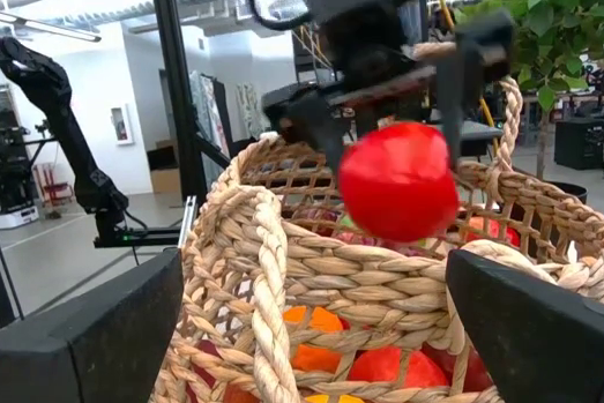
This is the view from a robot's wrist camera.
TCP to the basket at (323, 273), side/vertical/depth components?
To land the fingertips on the basket, translate the gripper 0.5 centimeters right, 3.1 centimeters down and 4.3 centimeters forward.
